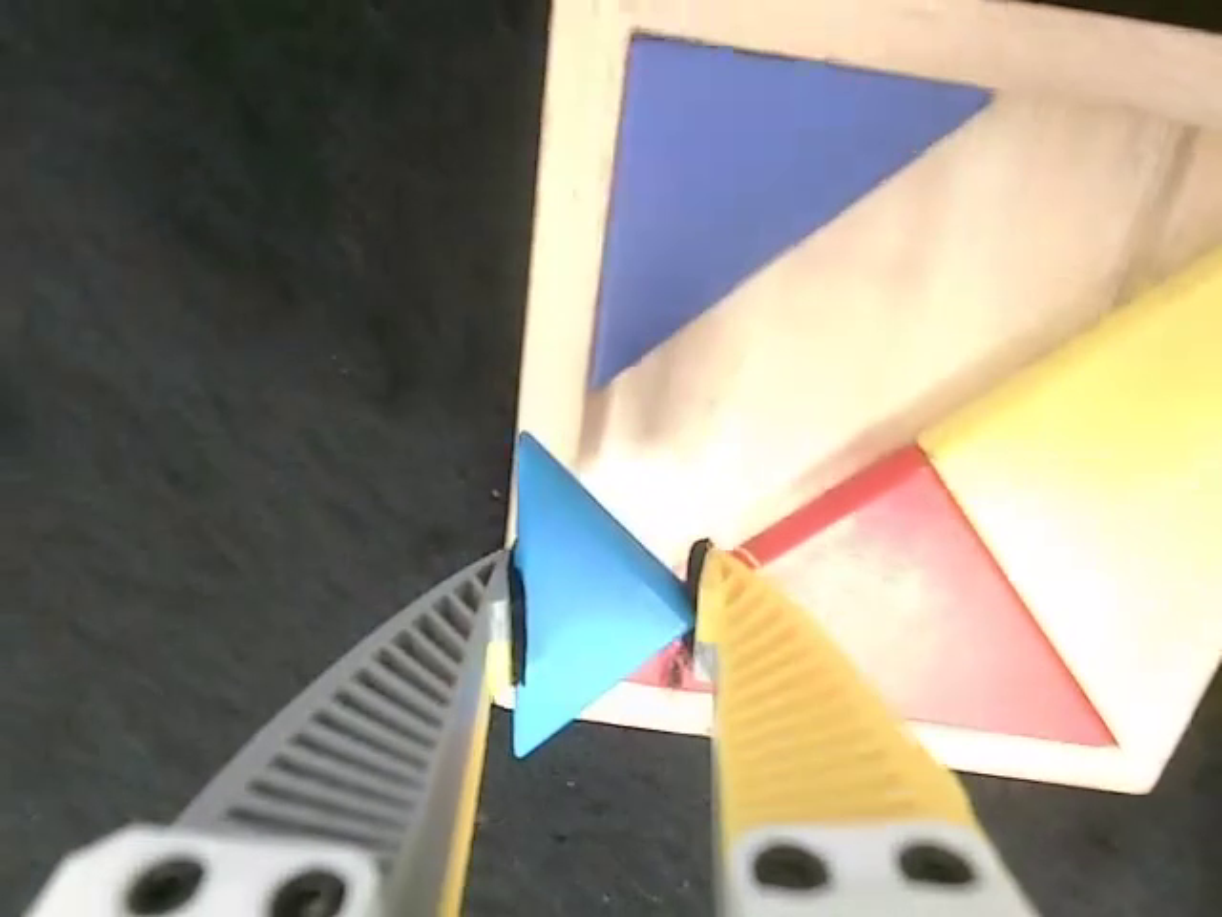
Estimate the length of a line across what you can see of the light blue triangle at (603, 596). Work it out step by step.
True span ≈ 2.4 cm
Edge pixels: (512, 596), (690, 596)
Span in the image = 690 - 512 = 178 px
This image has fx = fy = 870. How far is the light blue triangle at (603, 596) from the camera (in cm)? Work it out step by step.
Distance from the camera = focal length * true span / span in the image = 870 * 2.4 / 178 = 11.7 cm
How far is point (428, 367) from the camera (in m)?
0.136
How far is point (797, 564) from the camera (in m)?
0.142
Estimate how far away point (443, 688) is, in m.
0.097
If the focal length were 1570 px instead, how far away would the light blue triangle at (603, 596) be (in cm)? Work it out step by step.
Distance from the camera = focal length * true span / span in the image = 1570 * 2.4 / 178 = 21.2 cm
